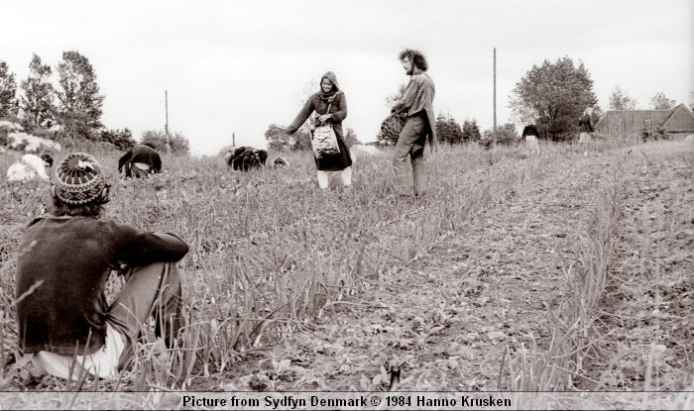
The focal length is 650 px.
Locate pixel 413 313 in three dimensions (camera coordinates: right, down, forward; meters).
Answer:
(0.37, 0.60, 3.62)

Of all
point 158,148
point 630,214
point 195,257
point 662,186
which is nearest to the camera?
point 195,257

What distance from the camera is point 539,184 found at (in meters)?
9.30

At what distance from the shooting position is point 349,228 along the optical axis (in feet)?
18.1

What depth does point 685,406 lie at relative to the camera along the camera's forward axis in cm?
193

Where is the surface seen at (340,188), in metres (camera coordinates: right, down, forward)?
(-0.08, -0.21, 7.96)

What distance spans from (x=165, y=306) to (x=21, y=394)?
662 mm

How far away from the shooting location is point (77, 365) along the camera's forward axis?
105 inches

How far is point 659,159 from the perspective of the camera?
2.53m

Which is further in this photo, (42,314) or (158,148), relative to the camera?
(158,148)

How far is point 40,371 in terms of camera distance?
2646 mm

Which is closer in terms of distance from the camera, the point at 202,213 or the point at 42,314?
the point at 42,314

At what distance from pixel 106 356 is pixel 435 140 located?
533 cm

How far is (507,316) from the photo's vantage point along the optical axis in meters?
3.60

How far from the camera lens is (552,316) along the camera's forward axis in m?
2.94

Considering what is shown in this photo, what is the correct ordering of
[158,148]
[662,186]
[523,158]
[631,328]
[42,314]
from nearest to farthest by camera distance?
[42,314] → [631,328] → [662,186] → [158,148] → [523,158]

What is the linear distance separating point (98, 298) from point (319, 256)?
2061 mm

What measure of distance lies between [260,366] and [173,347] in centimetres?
39

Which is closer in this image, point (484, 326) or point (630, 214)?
point (484, 326)

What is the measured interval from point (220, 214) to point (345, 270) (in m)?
2.75

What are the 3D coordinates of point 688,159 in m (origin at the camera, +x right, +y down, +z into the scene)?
(4.74, -0.63, 9.05)

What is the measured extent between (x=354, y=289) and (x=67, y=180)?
70.8 inches

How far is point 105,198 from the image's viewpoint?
2719 millimetres
